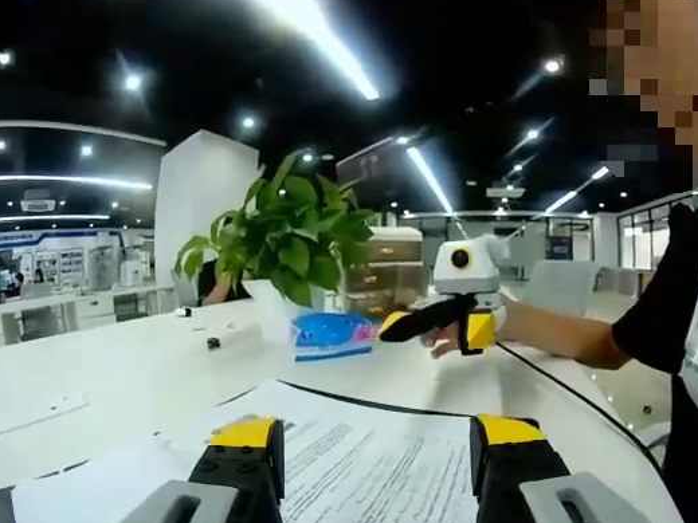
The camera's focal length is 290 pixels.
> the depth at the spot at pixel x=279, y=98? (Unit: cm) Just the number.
291.7
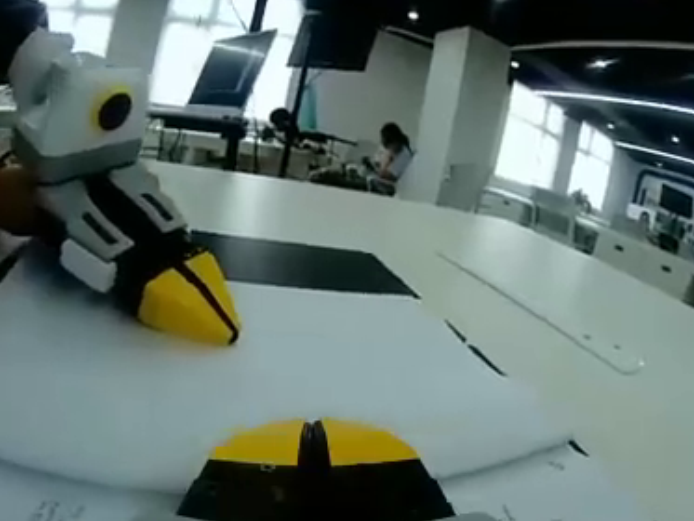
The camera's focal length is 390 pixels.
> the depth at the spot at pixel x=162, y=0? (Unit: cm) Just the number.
352.2
